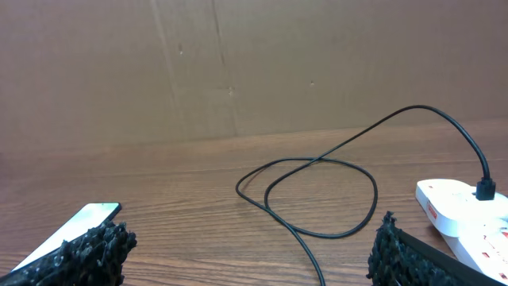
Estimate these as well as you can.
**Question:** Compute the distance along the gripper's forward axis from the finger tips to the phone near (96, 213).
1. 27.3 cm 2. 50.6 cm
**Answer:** 1

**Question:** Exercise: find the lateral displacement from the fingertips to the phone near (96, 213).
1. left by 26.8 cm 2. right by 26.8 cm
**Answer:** 1

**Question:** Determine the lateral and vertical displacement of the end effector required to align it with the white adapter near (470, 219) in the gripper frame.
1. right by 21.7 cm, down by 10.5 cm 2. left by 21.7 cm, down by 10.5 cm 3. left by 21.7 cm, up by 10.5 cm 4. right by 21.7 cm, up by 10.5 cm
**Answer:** 1

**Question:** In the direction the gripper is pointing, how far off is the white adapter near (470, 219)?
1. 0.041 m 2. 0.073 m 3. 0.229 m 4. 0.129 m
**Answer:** 4

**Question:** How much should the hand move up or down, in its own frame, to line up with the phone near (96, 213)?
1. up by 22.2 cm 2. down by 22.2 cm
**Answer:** 2

